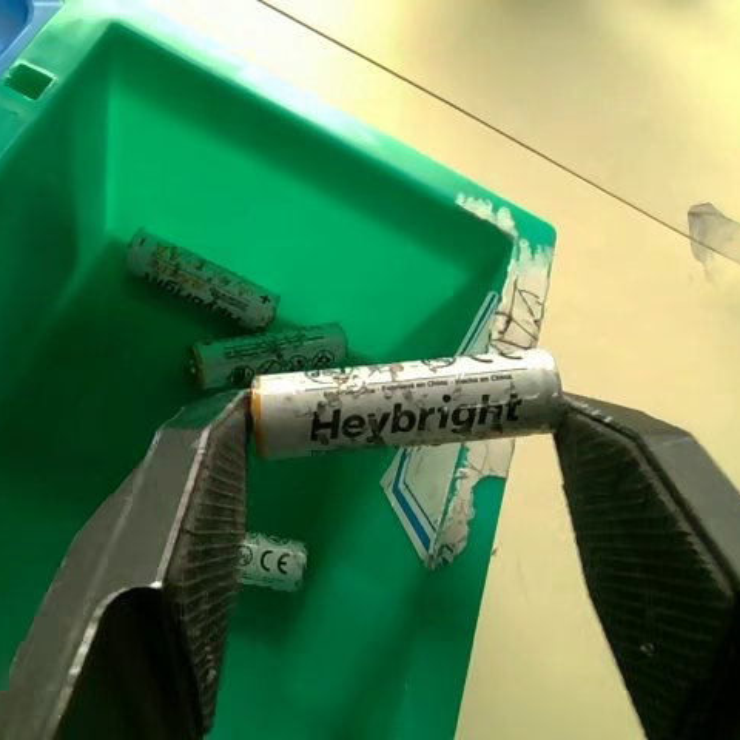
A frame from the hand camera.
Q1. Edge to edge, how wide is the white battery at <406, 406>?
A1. 14mm.

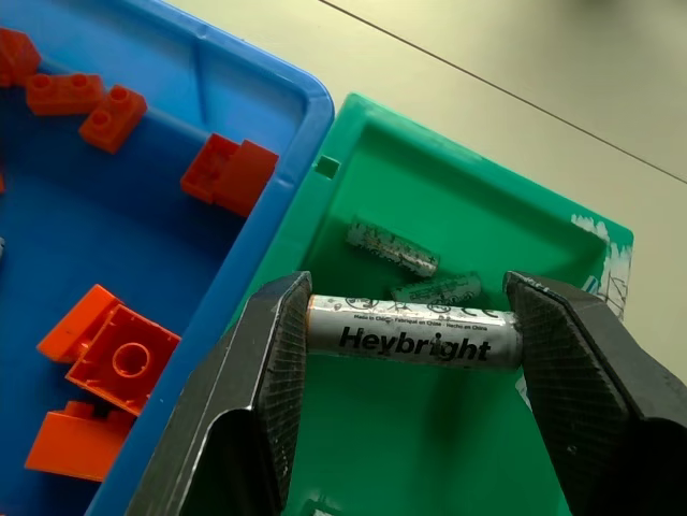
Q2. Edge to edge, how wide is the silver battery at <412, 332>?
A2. 13mm.

